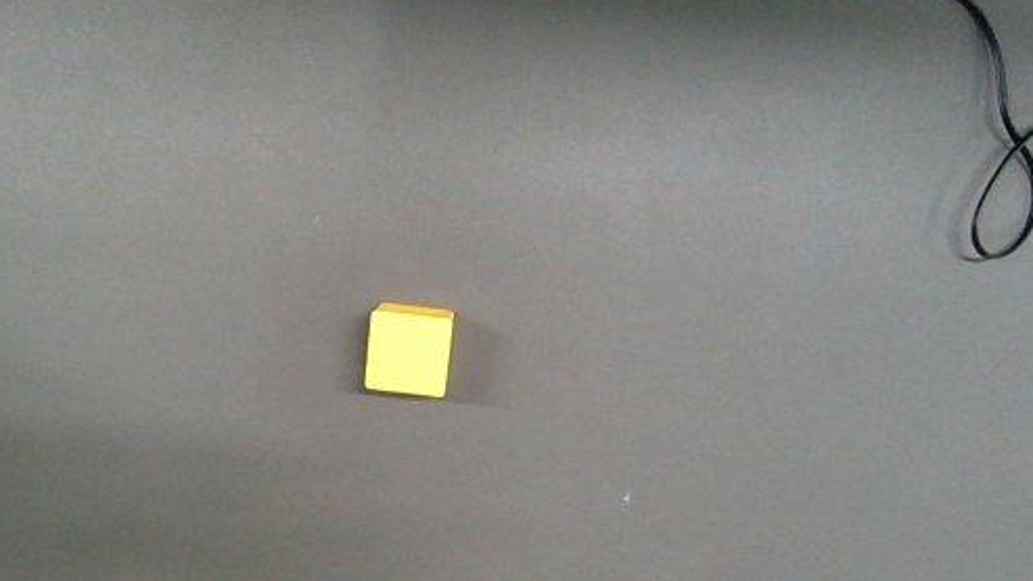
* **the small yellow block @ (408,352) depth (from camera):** 19.8 in
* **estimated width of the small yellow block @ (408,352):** 2.0 in
